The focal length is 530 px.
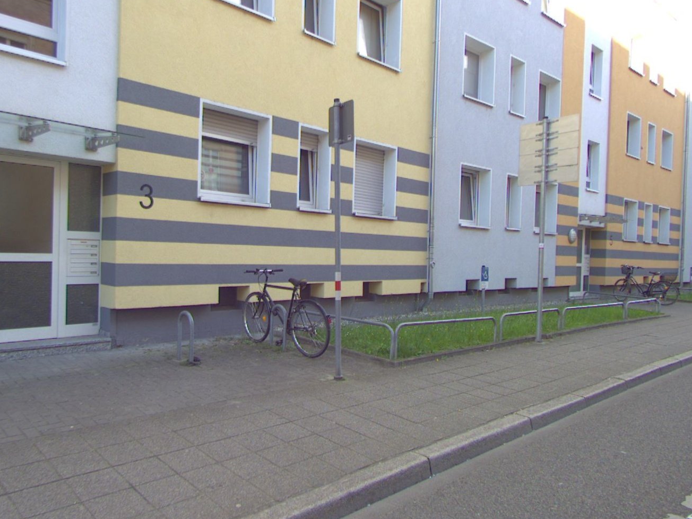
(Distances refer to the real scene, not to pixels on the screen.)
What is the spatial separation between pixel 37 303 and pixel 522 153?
304 inches

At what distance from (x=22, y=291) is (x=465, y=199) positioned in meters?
10.3

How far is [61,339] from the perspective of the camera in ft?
19.4

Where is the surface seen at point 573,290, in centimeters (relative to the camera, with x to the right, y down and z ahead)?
(683, 91, 1702)

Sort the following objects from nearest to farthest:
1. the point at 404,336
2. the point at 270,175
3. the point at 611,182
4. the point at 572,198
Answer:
the point at 404,336, the point at 270,175, the point at 572,198, the point at 611,182

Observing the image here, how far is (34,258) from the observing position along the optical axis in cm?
588

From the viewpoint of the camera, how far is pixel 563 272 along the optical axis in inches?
611

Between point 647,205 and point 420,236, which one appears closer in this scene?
point 420,236

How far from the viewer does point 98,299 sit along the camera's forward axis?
648 cm

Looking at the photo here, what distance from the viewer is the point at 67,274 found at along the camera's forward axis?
6188 millimetres

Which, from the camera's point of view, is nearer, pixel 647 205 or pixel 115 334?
pixel 115 334

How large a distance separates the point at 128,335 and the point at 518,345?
562cm

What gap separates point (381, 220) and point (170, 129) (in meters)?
4.62

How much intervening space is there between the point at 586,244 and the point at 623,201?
218cm

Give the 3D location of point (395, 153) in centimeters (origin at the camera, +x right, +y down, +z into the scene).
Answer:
(92, -198, 1039)

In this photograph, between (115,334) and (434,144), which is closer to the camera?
(115,334)

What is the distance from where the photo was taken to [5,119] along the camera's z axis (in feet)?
17.3

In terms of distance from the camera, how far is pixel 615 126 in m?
17.7

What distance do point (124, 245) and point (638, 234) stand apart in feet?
60.4

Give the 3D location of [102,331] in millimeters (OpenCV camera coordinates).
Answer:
(-3137, 896, 6467)

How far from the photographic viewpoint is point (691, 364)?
8159 mm

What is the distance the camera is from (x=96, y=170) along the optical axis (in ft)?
21.2

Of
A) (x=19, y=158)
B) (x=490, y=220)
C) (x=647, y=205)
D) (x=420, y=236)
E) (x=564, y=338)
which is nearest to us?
(x=19, y=158)
